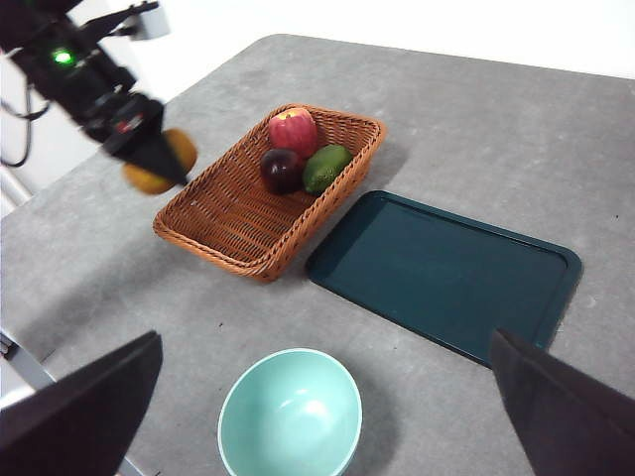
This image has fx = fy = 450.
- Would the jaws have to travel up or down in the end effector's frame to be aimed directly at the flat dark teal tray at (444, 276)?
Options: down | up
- down
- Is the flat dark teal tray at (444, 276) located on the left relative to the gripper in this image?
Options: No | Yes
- No
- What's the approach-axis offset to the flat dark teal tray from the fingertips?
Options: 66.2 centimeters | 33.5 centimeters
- 33.5 centimeters
